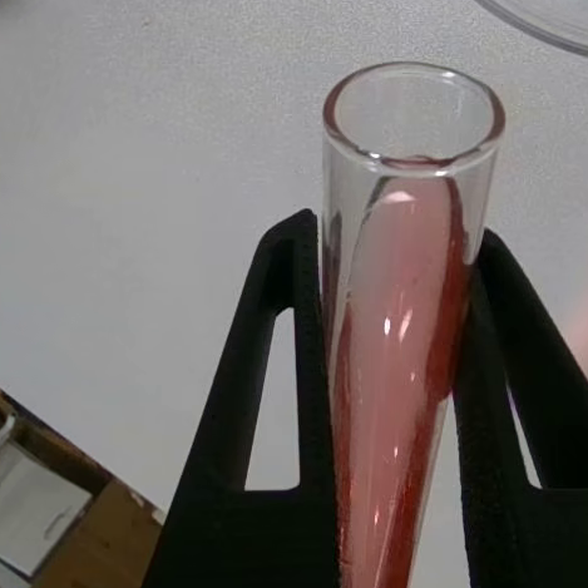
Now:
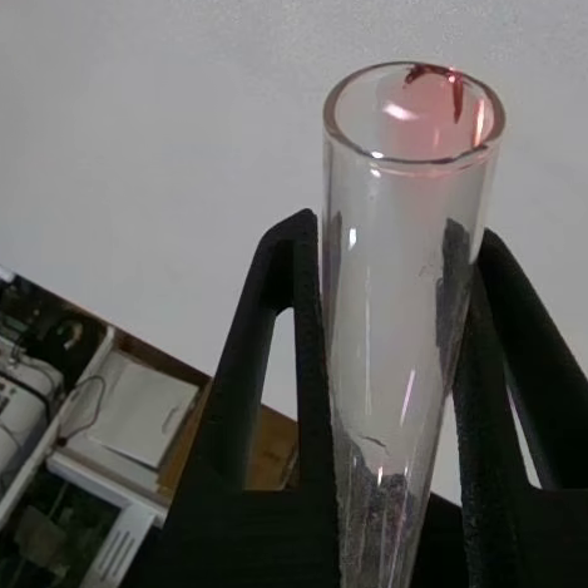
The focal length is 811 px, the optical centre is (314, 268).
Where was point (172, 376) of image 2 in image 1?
[65, 478]
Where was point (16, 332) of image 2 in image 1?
out of view
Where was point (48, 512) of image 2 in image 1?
out of view
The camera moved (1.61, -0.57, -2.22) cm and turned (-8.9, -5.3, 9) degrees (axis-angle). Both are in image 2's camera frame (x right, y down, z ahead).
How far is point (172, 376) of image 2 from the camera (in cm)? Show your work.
In image 1: (65, 478)
Lens distortion: small
With the camera's turn undone = (65, 478) rotated by (8.9, 5.3, -9) degrees = (175, 374)
Disparity in x = 175 - 172 = 3 px, too small to triangulate
Estimated depth ~ 279.5 cm
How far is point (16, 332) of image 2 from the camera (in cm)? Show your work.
In image 1: out of view, so can't triangulate
Estimated depth ~ 278.8 cm
